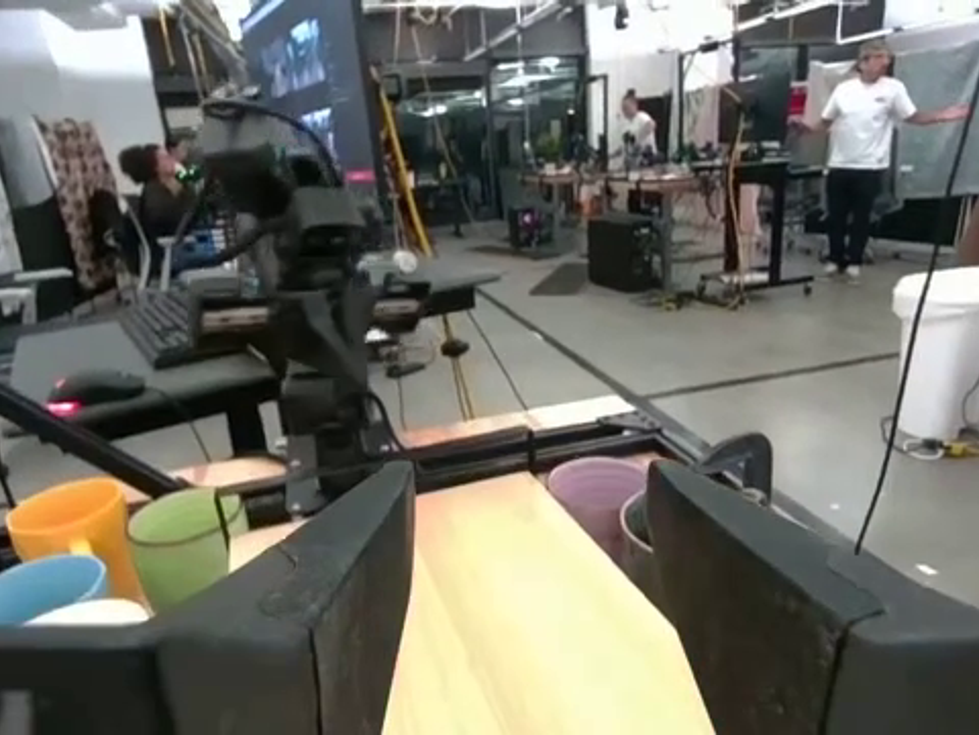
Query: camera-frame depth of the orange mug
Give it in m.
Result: 0.586
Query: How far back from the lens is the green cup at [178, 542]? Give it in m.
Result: 0.482
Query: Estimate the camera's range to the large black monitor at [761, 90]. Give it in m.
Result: 4.495
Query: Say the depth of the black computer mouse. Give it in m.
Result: 0.901
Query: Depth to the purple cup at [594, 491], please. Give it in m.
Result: 0.533
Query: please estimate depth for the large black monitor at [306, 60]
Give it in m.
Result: 1.142
